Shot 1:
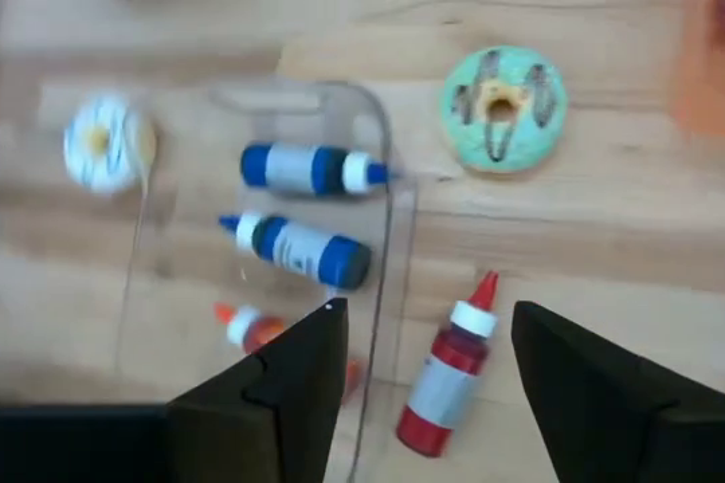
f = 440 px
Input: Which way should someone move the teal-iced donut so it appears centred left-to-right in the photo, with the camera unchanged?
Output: Left
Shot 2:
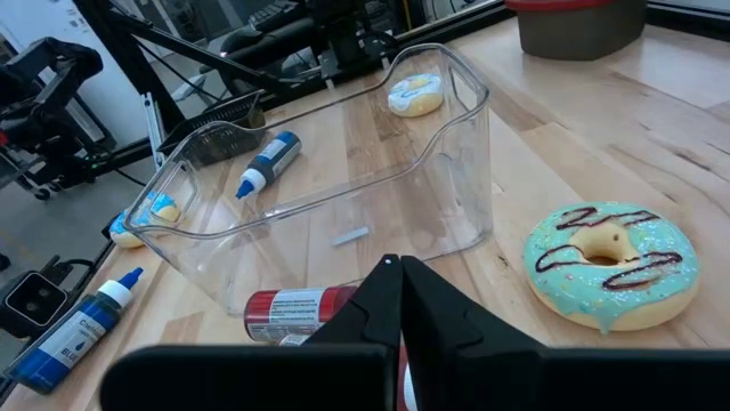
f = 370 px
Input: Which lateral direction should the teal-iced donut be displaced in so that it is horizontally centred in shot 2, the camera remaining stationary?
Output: Left
